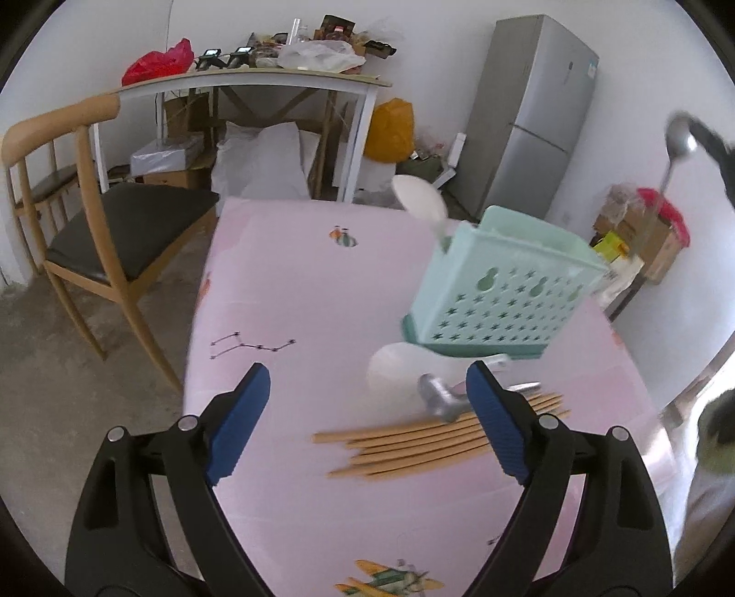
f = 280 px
Input: Is it the case that pixel (272, 299) is closer to the camera than pixel (375, 183)? Return a boolean.
Output: True
Input: Estimate how far from the lens pixel (358, 286) is.
Output: Around 32.8 centimeters.
Input: How far does pixel (493, 175) lie from the point of view of this shot?
Output: Around 160.2 centimeters.
Input: Work out how far pixel (161, 249) is from pixel (493, 175).
Output: Around 181.3 centimeters.
Input: What's the camera's distance to pixel (161, 249)?
Output: Around 41.5 centimeters.
Input: How far is pixel (458, 98) from where the picture was taken?
Output: Around 170.0 centimeters.
Input: Estimate the distance between the camera and pixel (192, 259).
Output: Around 100.4 centimeters.
